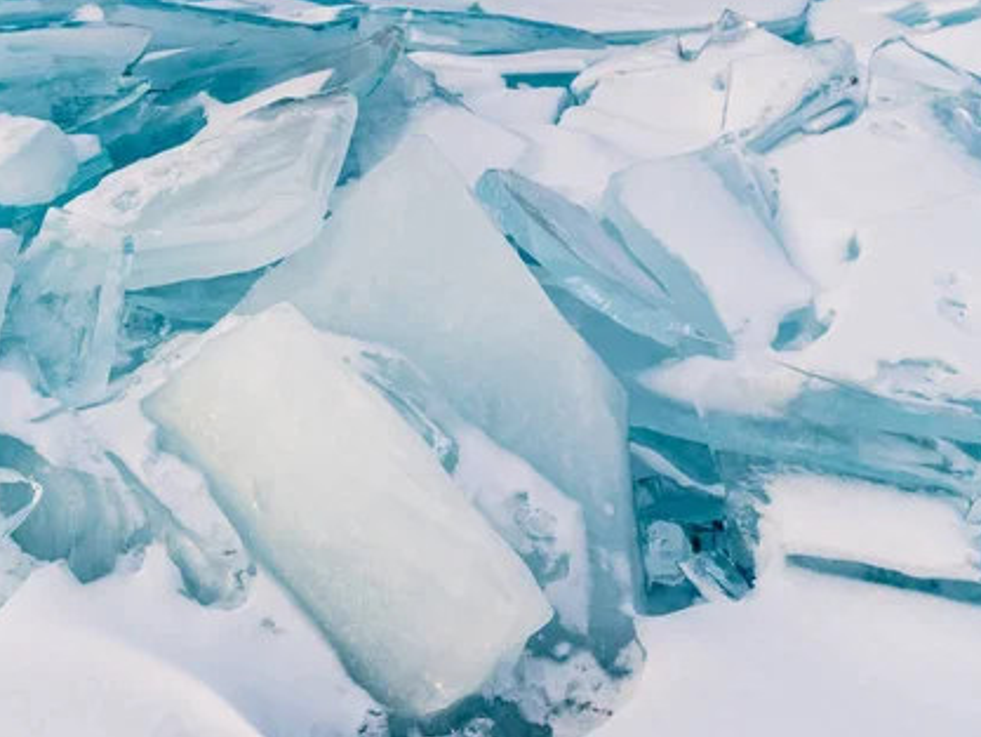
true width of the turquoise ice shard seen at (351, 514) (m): 0.37
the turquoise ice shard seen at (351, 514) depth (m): 2.95
